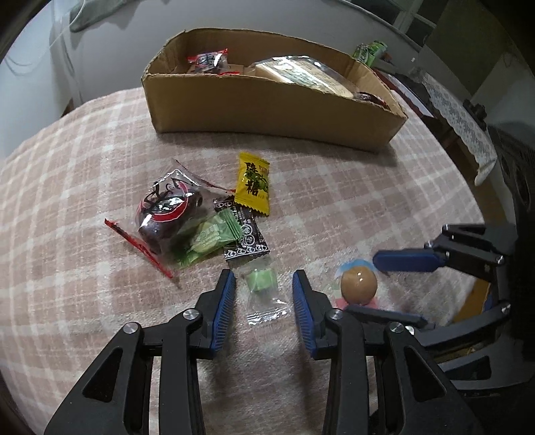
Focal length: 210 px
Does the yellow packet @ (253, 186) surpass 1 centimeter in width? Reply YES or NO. YES
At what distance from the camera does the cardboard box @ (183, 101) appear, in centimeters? approx. 13.2 centimeters
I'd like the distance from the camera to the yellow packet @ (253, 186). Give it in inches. approx. 5.7 inches
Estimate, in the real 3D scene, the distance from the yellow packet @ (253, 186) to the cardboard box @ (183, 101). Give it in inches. approx. 3.5 inches
